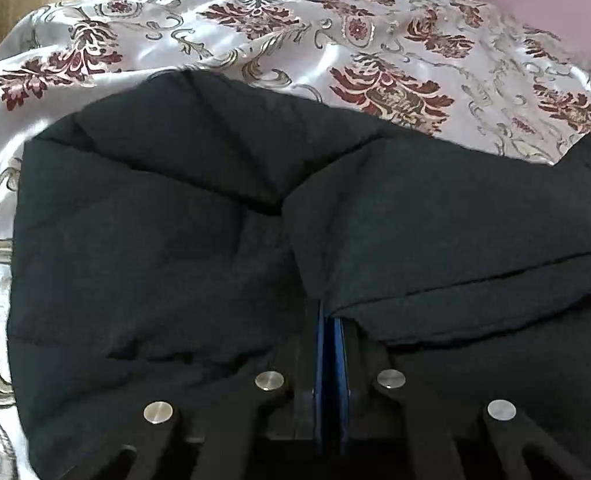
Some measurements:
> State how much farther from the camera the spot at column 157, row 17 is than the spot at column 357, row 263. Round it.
Roughly 10 in
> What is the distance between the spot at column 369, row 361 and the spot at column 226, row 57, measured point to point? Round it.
Roughly 13 in
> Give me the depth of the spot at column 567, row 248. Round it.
Roughly 4 in
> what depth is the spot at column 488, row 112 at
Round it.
Roughly 15 in
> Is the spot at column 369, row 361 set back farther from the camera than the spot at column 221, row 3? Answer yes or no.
No
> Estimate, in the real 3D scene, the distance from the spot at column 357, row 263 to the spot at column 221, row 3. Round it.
Roughly 20 in
